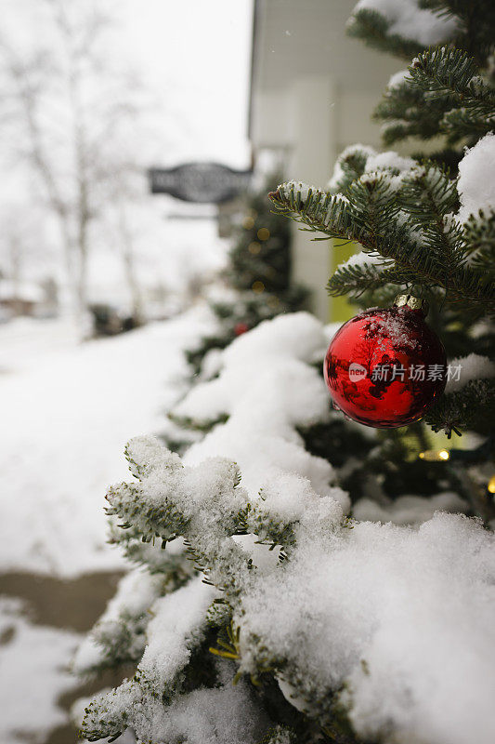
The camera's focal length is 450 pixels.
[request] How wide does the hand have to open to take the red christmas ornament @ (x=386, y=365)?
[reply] ~76 millimetres
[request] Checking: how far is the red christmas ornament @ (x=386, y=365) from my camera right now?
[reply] ~274 millimetres
